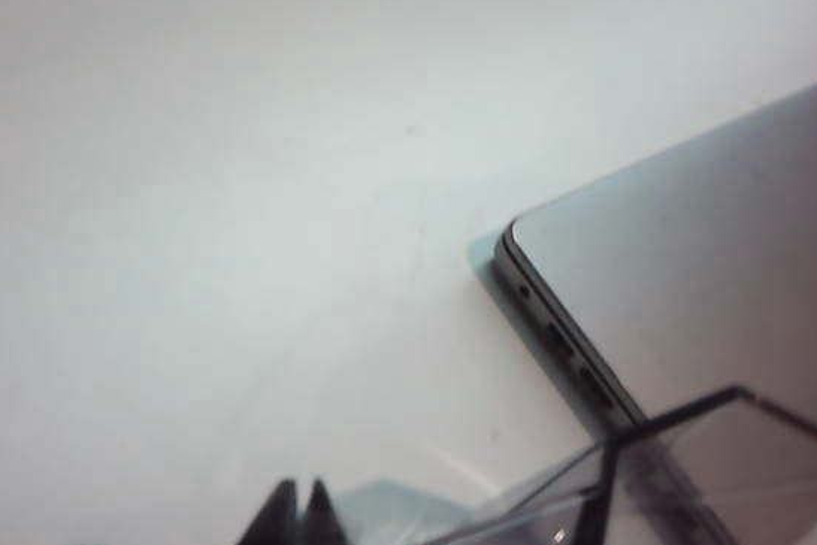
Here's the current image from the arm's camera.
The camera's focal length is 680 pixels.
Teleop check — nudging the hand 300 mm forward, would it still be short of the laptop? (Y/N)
N
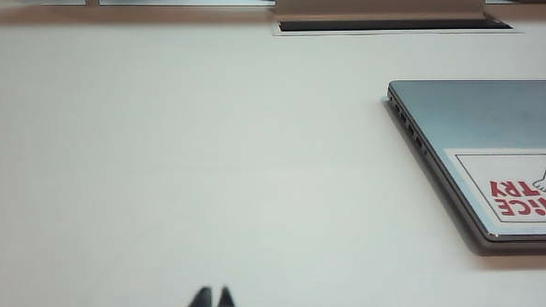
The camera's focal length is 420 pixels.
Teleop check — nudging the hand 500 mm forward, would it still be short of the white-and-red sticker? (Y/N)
N
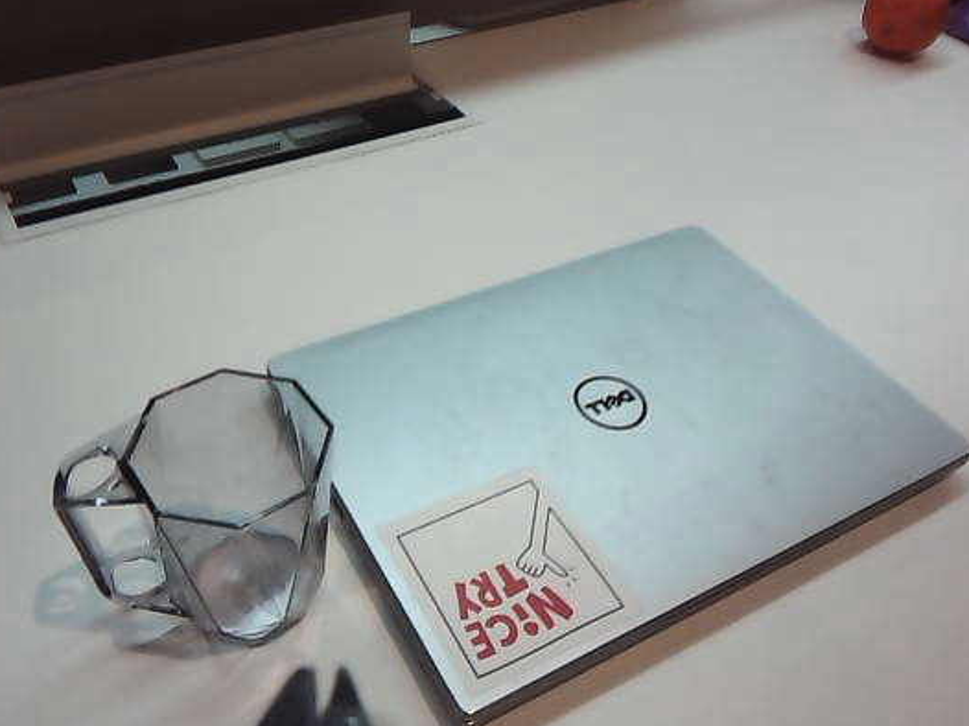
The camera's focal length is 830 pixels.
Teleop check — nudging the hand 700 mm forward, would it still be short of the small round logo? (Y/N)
N
